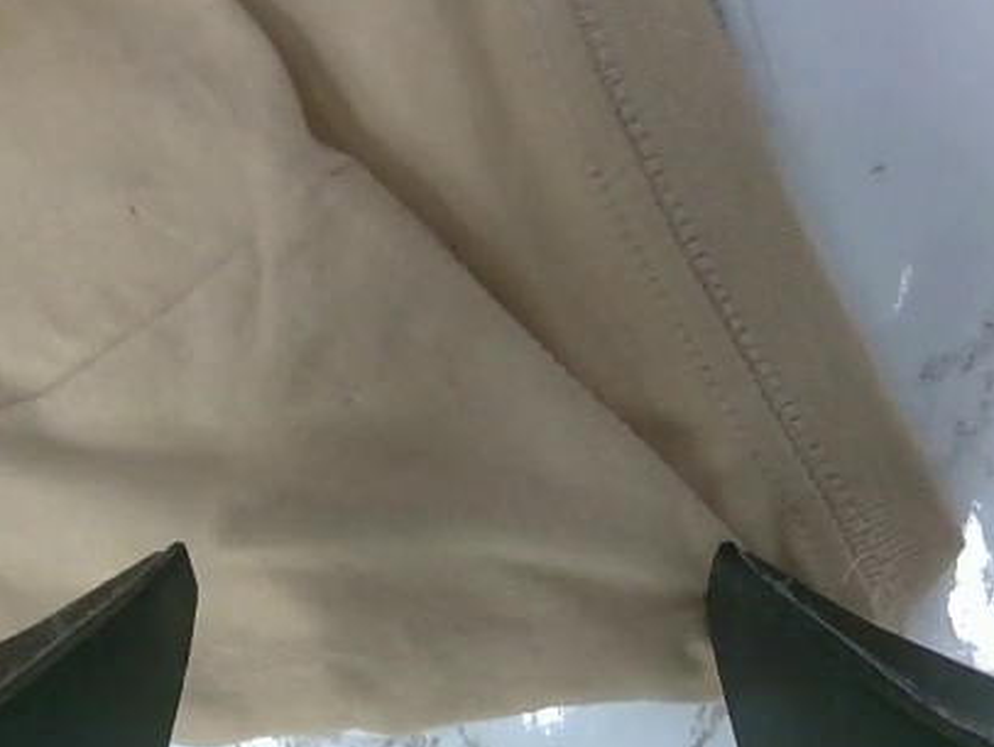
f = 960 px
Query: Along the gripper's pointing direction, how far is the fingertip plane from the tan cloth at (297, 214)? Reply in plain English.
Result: The remaining forward travel before the fingers are even with the tan cloth at (297, 214) is 4.7 cm.
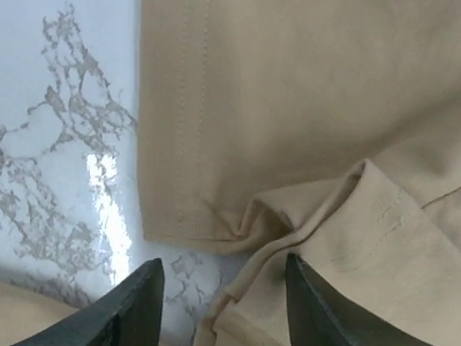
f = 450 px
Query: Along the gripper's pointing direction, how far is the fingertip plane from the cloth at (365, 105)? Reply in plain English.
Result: The remaining forward travel before the fingers are even with the cloth at (365, 105) is 5.2 cm.
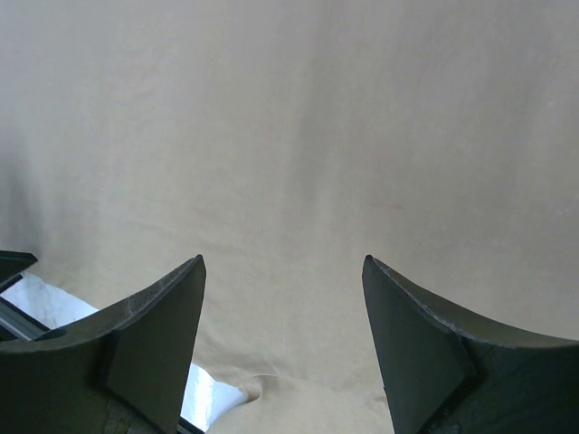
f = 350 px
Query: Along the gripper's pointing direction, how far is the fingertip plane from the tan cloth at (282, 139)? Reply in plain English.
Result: The remaining forward travel before the fingers are even with the tan cloth at (282, 139) is 11.7 cm.
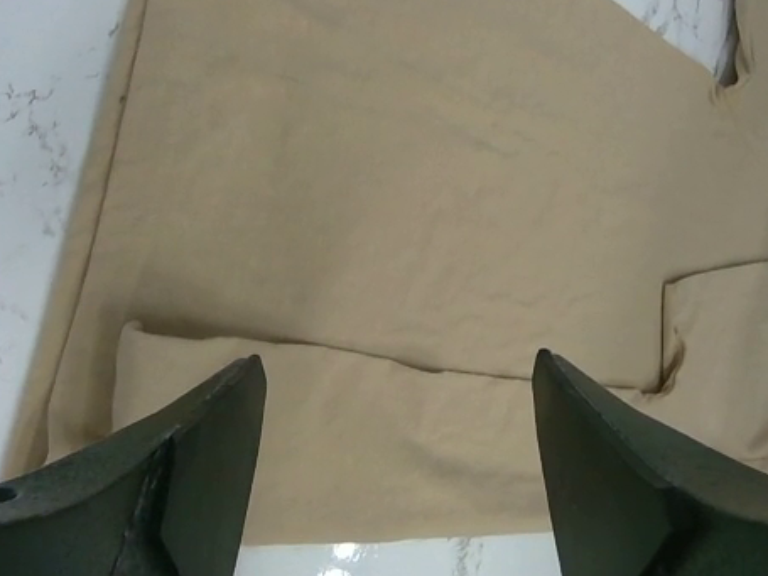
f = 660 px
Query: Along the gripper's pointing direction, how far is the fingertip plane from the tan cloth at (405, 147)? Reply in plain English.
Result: The remaining forward travel before the fingers are even with the tan cloth at (405, 147) is 19.5 cm.
